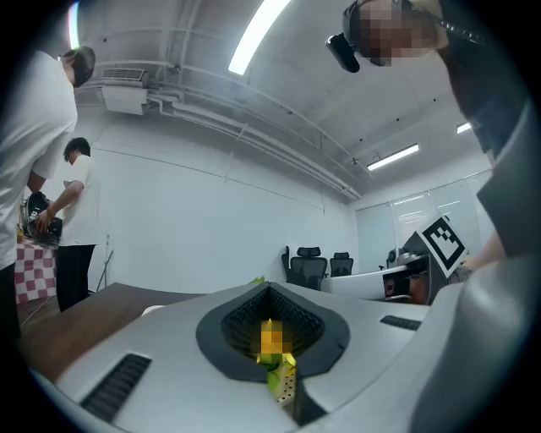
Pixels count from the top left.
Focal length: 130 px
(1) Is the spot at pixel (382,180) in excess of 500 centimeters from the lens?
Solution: Nope.
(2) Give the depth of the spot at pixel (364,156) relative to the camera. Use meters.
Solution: 2.715 meters.
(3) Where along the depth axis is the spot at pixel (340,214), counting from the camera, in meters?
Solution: 3.317 meters.
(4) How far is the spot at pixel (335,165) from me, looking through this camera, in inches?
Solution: 127.6 inches.
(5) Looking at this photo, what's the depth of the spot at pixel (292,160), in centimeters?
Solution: 215.2 centimeters.
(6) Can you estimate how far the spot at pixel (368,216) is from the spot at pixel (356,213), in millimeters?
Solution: 398 millimeters.
